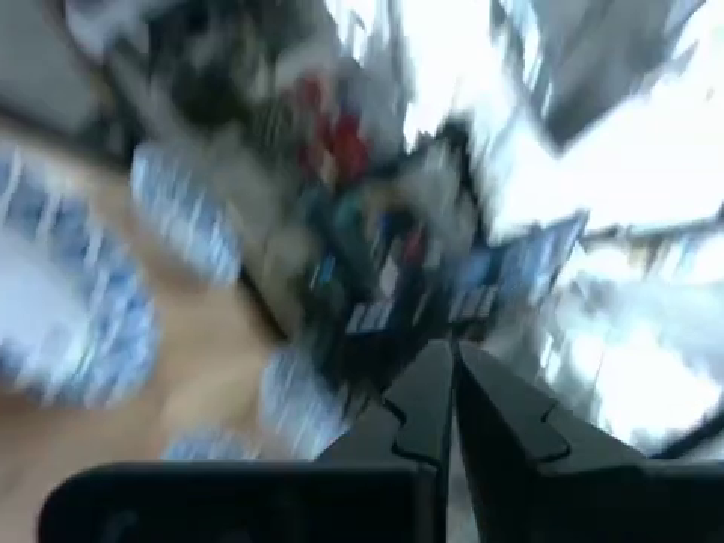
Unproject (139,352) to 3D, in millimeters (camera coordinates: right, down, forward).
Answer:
(-190, 70, 439)

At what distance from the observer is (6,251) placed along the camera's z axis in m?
0.428

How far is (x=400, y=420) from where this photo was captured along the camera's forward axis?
68 millimetres

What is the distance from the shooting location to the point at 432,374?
8.6 centimetres

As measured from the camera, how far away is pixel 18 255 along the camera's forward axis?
43.9 cm

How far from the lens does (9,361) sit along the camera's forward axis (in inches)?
11.45

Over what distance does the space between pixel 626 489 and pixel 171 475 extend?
3.4 cm

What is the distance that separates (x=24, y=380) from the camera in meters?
0.298

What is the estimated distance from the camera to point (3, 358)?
0.289 meters

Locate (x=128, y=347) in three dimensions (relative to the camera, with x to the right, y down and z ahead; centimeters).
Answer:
(-20.1, 6.7, 44.4)

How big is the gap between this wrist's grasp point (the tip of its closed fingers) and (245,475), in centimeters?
7.8

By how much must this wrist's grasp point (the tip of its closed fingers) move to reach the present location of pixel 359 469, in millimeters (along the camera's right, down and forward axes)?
(-21, -6, -73)

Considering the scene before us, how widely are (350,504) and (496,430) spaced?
41 mm

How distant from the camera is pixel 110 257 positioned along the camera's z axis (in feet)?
1.629

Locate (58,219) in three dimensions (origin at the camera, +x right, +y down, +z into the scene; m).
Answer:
(-0.273, -0.047, 0.468)

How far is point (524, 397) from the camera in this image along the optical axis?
74 millimetres

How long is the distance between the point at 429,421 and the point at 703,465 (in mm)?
38
